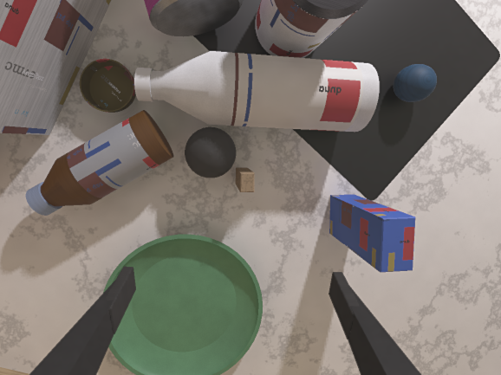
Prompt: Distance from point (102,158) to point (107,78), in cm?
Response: 9.4 cm

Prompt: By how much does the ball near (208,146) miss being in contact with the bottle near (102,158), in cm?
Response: 1.2 cm

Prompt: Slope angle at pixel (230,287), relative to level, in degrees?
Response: 2 deg

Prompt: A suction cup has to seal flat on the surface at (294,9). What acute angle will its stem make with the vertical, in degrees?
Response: 90 deg

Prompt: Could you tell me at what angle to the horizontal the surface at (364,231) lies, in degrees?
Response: 90 deg

